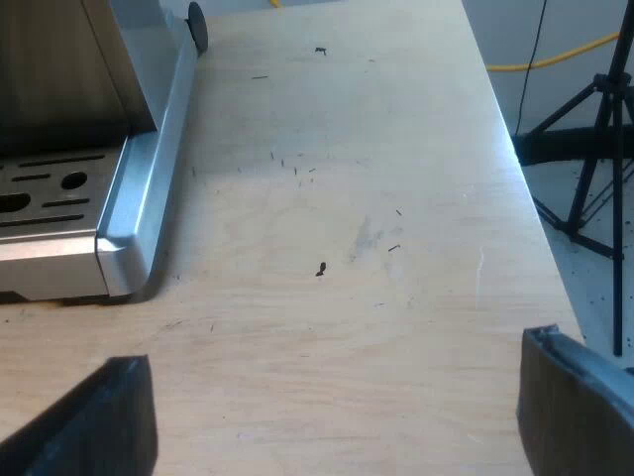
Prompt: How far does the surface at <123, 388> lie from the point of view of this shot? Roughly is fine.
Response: 4 inches

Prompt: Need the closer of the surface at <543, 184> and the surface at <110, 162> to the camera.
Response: the surface at <110, 162>

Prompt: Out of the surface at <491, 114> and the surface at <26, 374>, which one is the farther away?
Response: the surface at <491, 114>

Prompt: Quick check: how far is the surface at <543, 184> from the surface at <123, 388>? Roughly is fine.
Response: 64 inches

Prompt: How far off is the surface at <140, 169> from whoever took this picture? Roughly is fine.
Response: 18 inches

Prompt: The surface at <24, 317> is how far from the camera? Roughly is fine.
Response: 17 inches

